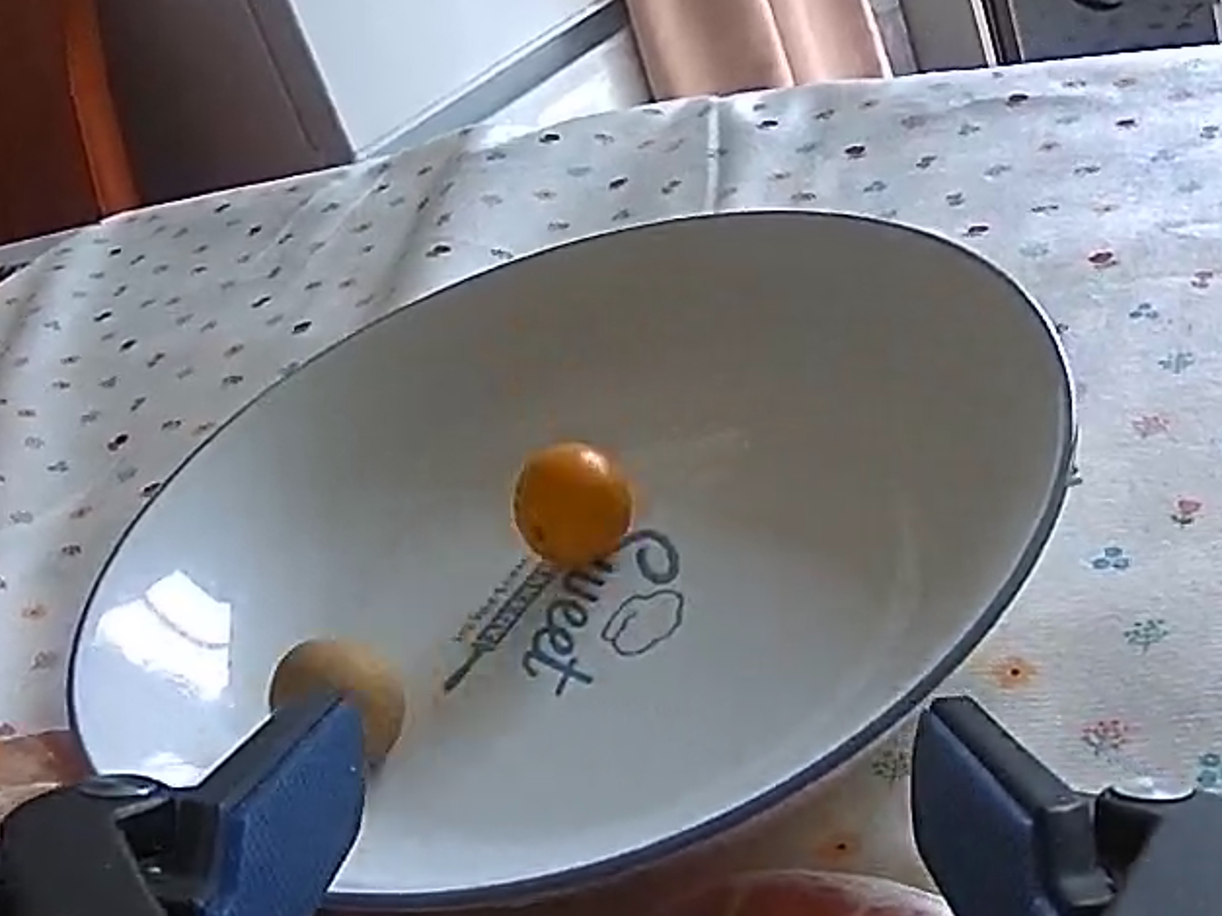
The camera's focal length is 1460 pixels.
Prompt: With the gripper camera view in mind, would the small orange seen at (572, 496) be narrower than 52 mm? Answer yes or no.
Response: yes

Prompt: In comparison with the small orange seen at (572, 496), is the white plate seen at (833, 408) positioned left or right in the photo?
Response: right

